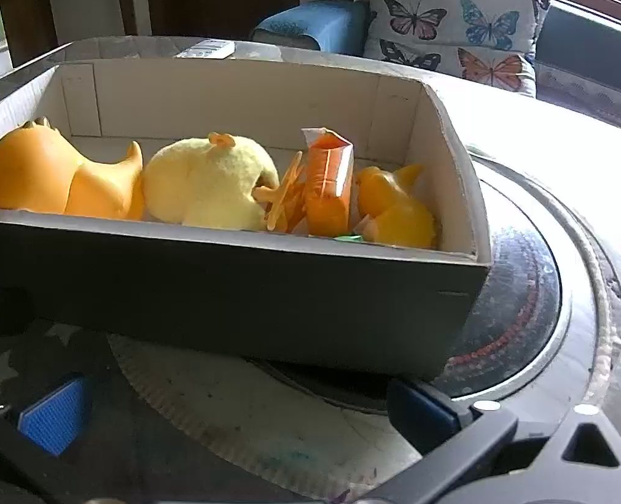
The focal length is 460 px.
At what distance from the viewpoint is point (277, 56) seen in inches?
21.10

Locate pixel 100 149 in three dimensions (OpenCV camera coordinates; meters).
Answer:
(-0.162, -0.082, 0.325)

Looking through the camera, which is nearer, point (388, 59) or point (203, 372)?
point (203, 372)

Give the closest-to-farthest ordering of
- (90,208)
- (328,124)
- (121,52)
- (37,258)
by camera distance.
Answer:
(37,258) < (90,208) < (328,124) < (121,52)

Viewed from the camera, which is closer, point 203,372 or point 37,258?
point 37,258

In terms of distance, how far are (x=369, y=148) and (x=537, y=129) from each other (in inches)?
9.02

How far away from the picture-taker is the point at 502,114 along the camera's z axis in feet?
1.467

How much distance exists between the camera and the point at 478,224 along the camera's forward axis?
17.3 cm

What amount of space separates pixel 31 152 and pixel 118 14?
2606mm

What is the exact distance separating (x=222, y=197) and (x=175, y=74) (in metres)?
0.146

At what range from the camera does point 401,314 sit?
169mm

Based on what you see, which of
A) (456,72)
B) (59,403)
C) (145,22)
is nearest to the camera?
(59,403)

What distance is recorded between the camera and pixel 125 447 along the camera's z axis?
16.0 centimetres

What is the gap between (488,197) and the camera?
12.70 inches

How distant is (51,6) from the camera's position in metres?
2.255

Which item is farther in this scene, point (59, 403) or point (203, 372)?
point (203, 372)

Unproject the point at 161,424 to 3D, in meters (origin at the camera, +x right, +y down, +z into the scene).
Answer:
(-0.059, 0.071, 0.170)

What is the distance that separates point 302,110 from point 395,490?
0.289m

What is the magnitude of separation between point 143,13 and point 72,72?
2.339m

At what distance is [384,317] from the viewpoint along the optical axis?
0.558ft

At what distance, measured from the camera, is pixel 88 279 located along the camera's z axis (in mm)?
170

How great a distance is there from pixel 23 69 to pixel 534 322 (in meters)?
0.704

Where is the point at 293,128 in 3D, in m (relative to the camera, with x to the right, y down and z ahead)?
(-0.011, -0.090, 0.327)
